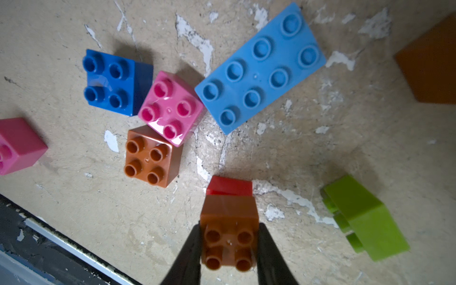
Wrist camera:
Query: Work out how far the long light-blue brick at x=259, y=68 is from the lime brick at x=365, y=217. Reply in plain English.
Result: They're about 9 centimetres apart.
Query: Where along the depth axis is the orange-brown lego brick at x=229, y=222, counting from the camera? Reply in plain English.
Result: I'd estimate 8 centimetres.
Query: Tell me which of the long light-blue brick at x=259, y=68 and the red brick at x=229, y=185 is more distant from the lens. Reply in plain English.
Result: The red brick.
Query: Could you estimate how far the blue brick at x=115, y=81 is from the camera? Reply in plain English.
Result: Around 10 centimetres.
